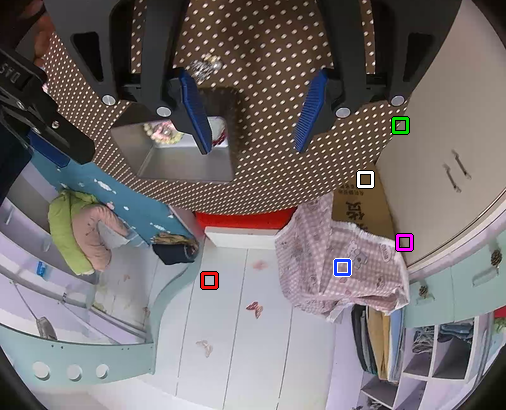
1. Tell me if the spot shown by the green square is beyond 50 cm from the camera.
yes
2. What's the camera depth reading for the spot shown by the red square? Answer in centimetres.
That's 148.6 cm.
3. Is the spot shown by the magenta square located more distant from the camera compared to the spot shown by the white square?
no
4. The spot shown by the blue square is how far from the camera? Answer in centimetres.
I'd estimate 70.3 cm.
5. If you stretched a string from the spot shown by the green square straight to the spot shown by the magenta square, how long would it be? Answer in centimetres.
It comes to 57.7 cm.
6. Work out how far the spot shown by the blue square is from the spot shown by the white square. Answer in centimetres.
My estimate is 56.1 cm.
